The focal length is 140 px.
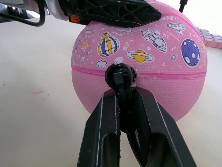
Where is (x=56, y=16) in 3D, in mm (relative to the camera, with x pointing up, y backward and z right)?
(79, -157, -64)

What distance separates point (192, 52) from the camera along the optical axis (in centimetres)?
11.7

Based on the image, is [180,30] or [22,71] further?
[22,71]

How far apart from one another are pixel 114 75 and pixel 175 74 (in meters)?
0.055

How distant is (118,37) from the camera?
0.381 feet

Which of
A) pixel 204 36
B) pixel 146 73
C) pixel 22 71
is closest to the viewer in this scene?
pixel 146 73

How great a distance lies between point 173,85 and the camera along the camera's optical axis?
0.364 feet

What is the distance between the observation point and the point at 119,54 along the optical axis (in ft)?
0.360

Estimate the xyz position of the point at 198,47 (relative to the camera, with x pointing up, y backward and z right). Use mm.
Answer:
(33, -122, 81)

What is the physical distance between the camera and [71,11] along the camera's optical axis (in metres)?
0.145

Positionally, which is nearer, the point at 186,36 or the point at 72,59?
the point at 186,36

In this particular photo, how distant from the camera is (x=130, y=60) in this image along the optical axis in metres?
0.106

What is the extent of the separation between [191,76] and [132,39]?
6.1 centimetres

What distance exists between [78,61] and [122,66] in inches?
2.37

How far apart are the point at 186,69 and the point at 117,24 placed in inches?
2.85

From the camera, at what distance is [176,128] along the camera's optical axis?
0.061 m

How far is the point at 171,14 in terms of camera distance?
0.413ft

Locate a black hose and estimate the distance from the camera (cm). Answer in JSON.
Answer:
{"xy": [127, 116], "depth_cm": 8.6}
